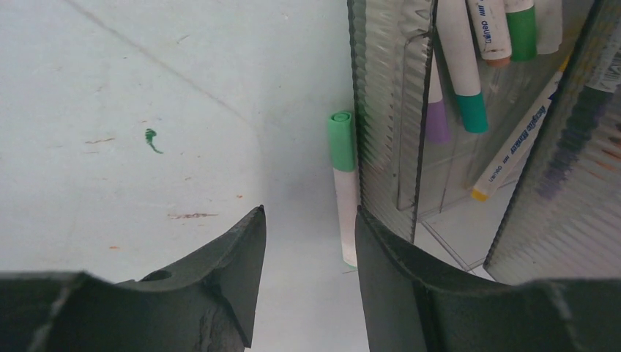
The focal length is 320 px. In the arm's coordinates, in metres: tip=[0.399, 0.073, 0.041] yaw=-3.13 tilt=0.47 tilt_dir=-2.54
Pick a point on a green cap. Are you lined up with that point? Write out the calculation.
Green cap: at (341, 120)
Going straight down, the gripper lands at: (289, 178)
Gap right in the image: about 0.027 m
Gap up in the image: about 0.031 m
Image right, in the arm's axes = (cos(yaw), sin(yaw)) = (cos(-3.13), sin(-3.13)) = (-1.000, -0.012)
Image up, in the arm's axes = (-sin(yaw), cos(yaw)) = (0.012, -1.000)
Move = gap right * image right + gap up * image up = 0.027 * (-1.000, -0.012) + 0.031 * (0.012, -1.000) = (-0.027, -0.031) m
Goal = tip + move = (0.399, 0.073) + (-0.027, -0.031) = (0.372, 0.042) m
Length of the move = sqrt((-0.027)^2 + (-0.031)^2) = 0.041 m
Lined up (within 0.02 m)? 0.041 >= 0.02, so no
